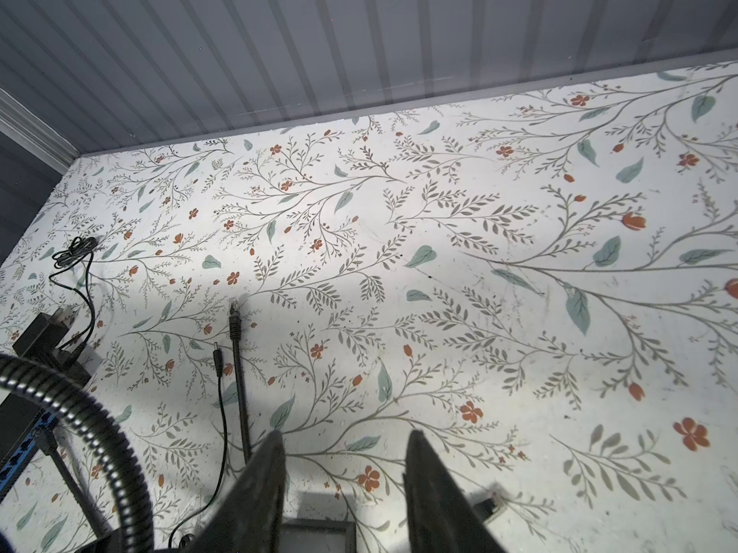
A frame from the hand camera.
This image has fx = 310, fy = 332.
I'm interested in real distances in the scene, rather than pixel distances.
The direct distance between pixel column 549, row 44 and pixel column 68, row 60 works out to 692 mm.
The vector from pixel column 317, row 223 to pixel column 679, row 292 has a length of 318 mm.
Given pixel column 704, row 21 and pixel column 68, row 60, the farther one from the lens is pixel column 68, row 60.
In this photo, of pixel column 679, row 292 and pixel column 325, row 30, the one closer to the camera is pixel column 679, row 292.
